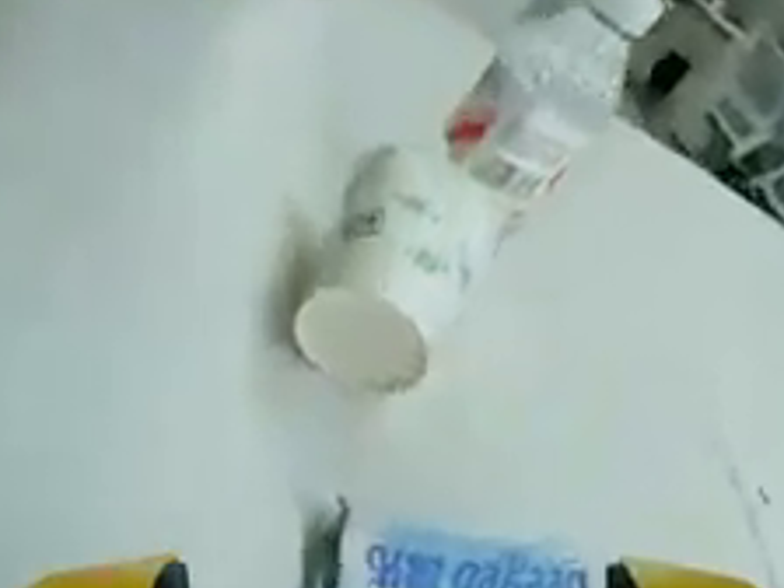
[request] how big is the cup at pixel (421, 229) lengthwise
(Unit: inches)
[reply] Roughly 4.0 in at its longest.
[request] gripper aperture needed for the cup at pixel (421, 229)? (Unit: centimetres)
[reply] Approximately 5.5 cm.
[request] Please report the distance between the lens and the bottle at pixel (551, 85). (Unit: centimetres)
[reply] It's about 31.0 cm away.
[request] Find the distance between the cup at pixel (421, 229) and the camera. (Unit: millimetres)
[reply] It's about 286 mm away.
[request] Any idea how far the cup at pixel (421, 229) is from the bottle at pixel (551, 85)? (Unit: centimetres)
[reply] Roughly 8.8 cm.
